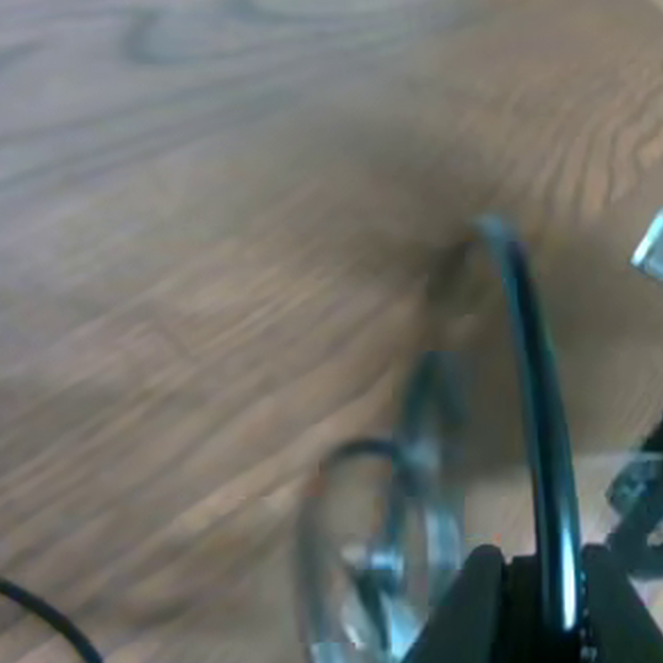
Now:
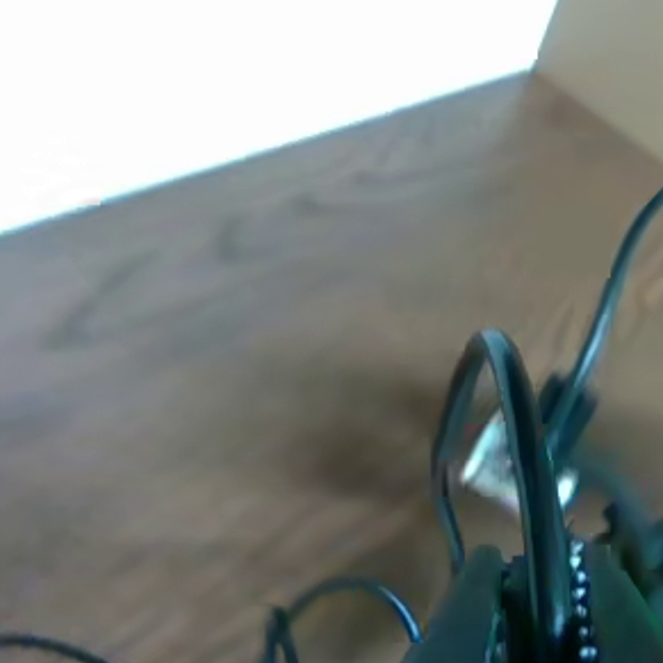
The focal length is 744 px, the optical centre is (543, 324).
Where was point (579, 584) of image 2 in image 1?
on the gripper
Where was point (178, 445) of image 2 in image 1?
[83, 300]
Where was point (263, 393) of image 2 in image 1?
[195, 238]
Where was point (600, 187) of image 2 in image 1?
[591, 26]
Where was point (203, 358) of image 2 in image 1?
[113, 189]
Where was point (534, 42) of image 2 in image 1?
out of view
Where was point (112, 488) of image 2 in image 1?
out of view
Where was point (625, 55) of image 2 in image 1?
out of view
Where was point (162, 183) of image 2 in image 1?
out of view
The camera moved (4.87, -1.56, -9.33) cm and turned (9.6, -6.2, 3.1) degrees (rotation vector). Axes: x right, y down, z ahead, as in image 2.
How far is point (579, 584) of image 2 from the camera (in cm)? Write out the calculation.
Match in image 1: it moves with the camera, so can't triangulate
Depth by eye ≈ 8.1 cm
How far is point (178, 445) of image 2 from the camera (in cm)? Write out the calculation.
Match in image 1: (83, 300)
Lens distortion: small
Corrected for the turn = (83, 300) rotated by (-9.6, 6.2, -3.1) degrees = (186, 445)
Shift in x = 186 − 178 = 8 px, too small to triangulate
Depth by eye ≈ 44.4 cm
